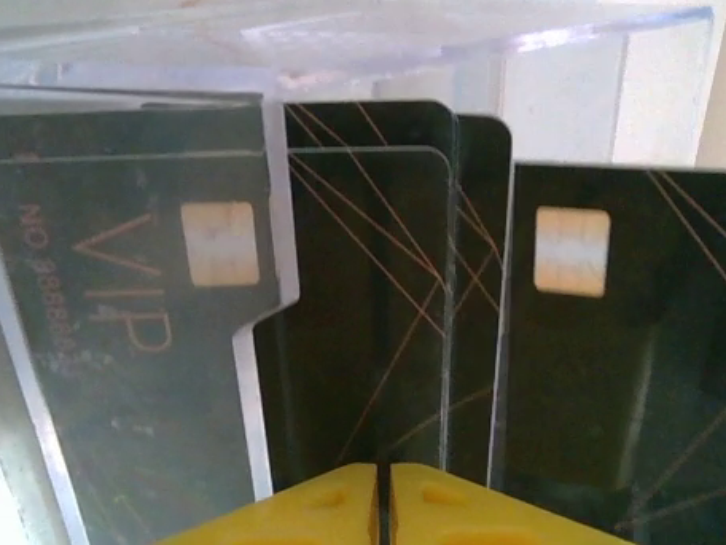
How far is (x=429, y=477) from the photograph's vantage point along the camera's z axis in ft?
0.275

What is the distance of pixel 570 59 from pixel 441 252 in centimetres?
19.3

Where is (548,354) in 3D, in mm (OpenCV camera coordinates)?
(25, 11, 84)

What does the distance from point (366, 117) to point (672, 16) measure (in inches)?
13.59

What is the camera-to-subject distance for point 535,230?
0.079 metres

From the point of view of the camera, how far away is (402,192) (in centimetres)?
7.7

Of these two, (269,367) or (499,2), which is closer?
(269,367)

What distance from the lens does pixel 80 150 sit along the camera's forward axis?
0.074 meters

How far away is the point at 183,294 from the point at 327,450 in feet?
0.097

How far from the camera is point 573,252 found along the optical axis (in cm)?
7.8

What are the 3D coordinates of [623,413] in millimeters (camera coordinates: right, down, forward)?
(35, 19, 84)

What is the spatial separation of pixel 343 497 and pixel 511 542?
21mm

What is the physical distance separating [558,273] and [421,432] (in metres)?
0.029

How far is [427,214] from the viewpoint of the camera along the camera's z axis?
0.078 metres

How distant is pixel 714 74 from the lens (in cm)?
48.3

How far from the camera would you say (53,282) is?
0.078 metres

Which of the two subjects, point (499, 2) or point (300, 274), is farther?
point (499, 2)

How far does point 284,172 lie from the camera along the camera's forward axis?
75 mm

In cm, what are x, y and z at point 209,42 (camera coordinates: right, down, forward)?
(-2.6, -3.9, 10.5)

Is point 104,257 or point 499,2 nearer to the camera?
point 104,257

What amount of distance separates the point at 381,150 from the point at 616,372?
0.140ft
